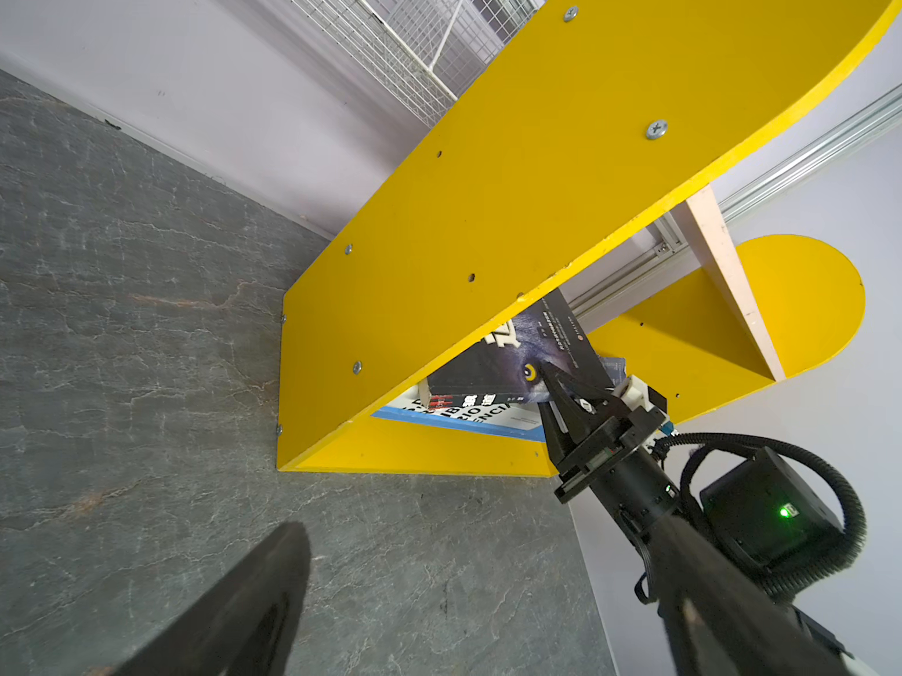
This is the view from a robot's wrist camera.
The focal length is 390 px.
The black book at (491, 375) within 520 mm of the fingers' ends? Answer yes or no.
Yes
